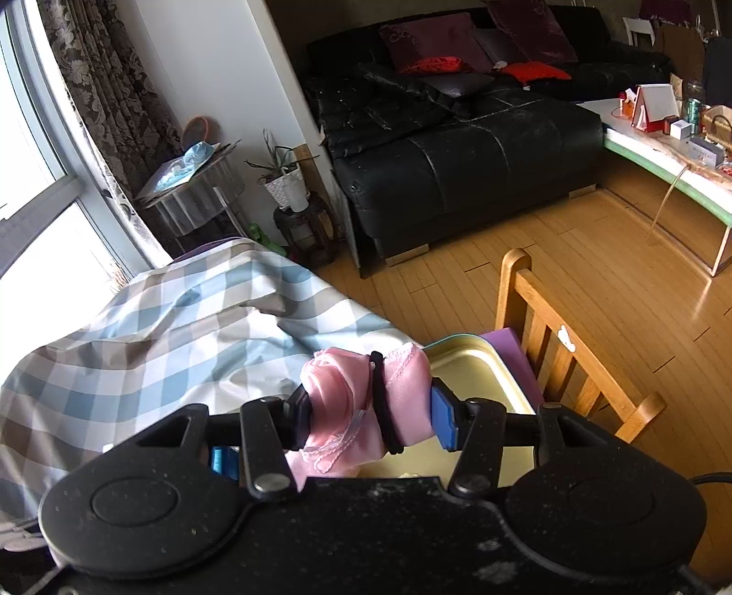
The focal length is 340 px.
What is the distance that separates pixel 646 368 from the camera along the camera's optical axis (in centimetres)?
60.2

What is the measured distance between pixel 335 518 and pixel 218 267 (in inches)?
28.91

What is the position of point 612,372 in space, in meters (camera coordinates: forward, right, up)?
(0.220, 0.189, -0.056)

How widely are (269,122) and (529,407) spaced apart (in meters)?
1.15

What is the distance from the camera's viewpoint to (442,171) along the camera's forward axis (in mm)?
918

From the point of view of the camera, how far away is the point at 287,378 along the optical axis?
1.419ft

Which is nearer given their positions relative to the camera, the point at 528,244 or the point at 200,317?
the point at 200,317

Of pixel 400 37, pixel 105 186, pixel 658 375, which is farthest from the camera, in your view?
pixel 400 37

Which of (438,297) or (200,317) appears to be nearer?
(200,317)

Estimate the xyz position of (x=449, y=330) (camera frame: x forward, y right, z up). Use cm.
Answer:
(88.1, 19.7, -7.6)

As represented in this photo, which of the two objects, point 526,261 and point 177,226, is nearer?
point 526,261

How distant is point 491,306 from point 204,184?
0.86 m

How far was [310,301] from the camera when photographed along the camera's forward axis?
0.58 metres

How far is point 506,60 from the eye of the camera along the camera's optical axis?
157.9 centimetres

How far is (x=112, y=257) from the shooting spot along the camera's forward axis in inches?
45.82

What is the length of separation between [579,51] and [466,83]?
1.49 meters

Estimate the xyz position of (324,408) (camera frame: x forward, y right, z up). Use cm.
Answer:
(11.3, -1.7, -3.7)

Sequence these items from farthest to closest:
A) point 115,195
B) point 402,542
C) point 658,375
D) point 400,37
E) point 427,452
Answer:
point 400,37, point 115,195, point 658,375, point 427,452, point 402,542

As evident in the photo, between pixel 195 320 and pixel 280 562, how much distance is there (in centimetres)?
63.0

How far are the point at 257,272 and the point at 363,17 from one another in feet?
6.65

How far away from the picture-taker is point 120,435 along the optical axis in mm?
423

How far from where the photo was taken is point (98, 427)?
1.390 feet

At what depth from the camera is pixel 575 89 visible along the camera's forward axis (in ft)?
4.31
